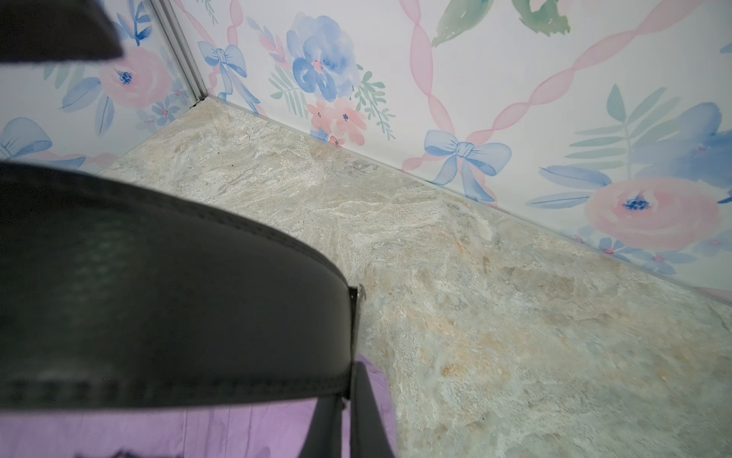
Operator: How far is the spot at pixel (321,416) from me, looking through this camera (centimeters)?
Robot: The camera is 6.9 cm from the spot at pixel (321,416).
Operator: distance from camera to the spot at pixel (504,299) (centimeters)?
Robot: About 39.2 cm.
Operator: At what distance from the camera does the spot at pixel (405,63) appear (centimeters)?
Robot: 41.2 cm.
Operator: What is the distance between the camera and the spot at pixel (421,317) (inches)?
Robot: Looks like 14.8 in.
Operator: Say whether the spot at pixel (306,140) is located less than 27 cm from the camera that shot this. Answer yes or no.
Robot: No
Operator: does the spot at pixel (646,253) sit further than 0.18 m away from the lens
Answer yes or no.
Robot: Yes
